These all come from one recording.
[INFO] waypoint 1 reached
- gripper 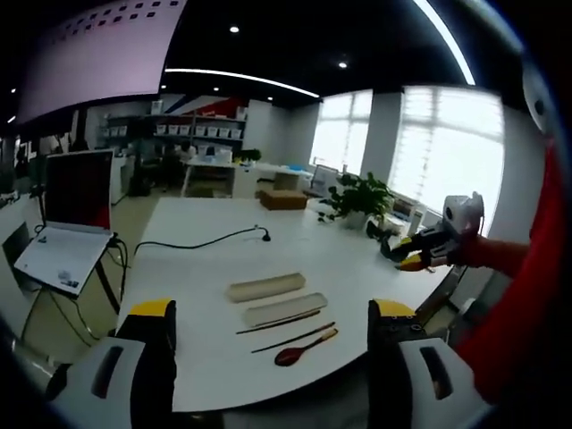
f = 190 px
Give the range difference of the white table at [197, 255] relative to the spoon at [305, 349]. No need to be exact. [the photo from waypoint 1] 10 in
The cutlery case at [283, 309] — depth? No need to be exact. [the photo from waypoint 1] 18 in
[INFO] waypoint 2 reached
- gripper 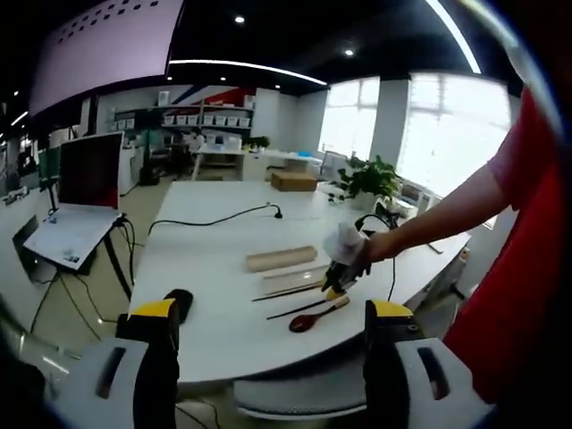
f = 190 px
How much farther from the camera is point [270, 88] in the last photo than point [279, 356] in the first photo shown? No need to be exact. 183 in
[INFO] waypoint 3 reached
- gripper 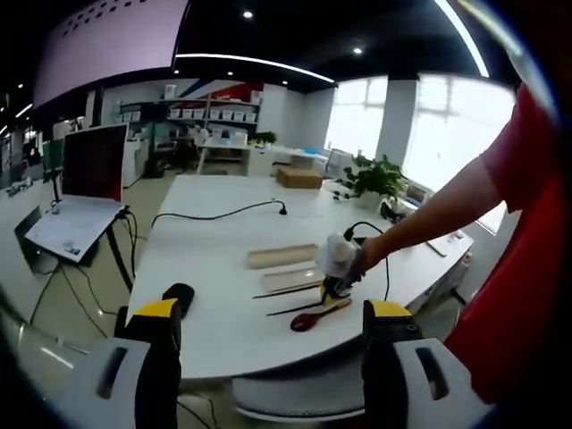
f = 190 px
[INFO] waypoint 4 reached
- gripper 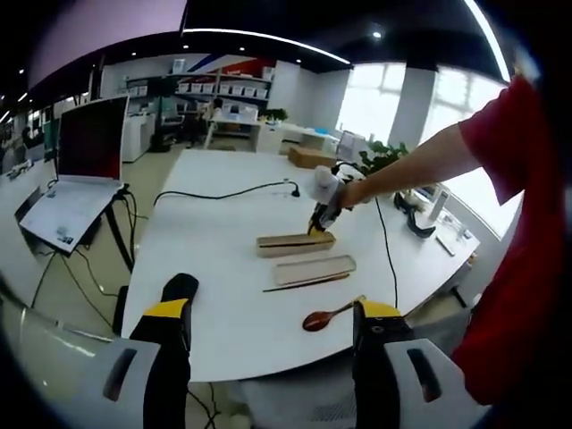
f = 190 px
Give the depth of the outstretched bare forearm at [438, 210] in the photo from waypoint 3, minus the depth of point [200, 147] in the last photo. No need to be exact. -129 in
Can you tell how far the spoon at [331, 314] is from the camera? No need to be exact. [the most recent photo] 14 in
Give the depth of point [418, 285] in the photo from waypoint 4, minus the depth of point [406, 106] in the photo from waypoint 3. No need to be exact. -68 in
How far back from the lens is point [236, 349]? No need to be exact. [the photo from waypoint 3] 11 in
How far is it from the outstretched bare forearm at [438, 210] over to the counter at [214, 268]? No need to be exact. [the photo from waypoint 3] 20 in
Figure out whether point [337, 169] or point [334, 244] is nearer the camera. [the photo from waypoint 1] Point [334, 244]
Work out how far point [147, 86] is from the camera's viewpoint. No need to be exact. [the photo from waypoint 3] 141 in
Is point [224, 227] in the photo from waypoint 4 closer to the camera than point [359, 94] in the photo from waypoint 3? Yes
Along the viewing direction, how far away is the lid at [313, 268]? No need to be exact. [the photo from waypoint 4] 18 in
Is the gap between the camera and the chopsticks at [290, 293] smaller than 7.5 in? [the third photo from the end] No
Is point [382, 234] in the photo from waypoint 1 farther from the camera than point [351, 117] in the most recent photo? No
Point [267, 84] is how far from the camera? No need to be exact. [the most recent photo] 178 in
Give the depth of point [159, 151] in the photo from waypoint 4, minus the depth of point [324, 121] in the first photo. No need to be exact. -39 in
